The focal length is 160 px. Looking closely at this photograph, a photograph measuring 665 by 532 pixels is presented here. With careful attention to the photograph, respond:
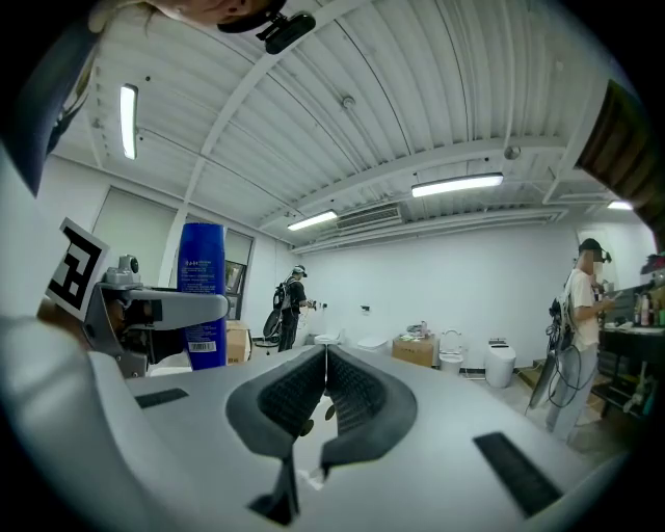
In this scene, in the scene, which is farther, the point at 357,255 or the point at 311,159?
the point at 357,255

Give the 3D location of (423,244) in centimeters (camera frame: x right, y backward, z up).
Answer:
(182.6, -276.0, 45.2)

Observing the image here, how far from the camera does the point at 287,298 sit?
7.362 ft

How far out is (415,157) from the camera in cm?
148.1

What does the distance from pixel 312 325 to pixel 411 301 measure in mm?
2454

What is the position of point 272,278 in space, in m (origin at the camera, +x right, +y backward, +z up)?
(-1.471, -3.961, -0.287)

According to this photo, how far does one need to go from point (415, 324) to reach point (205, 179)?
4428 mm

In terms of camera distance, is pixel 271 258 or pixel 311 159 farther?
pixel 271 258

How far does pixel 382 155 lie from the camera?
1.627 meters

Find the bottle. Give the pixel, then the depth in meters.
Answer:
(203, 260), 0.150 meters

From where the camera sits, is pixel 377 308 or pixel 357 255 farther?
pixel 357 255

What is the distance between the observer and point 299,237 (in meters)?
4.310

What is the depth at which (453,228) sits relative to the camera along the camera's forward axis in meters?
2.368

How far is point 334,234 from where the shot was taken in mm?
3604

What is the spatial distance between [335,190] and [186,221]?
2.981 m

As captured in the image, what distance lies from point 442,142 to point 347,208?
1843 mm

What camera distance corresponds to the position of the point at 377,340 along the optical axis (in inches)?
104.13

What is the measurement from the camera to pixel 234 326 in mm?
1914
